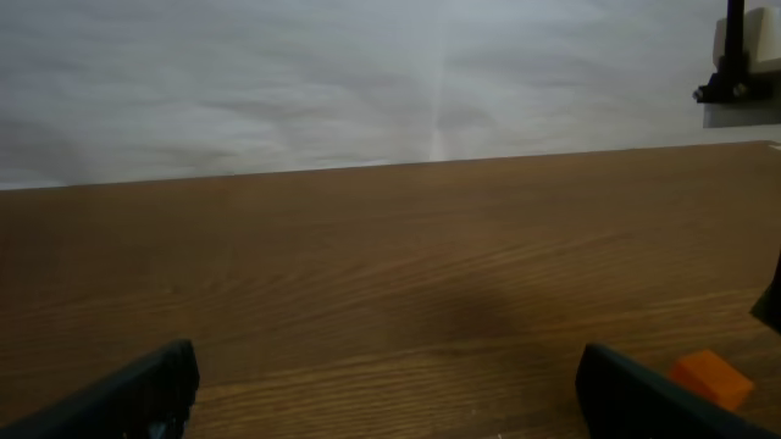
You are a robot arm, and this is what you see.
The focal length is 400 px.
- the orange cube fingertip range: 23.3 centimetres
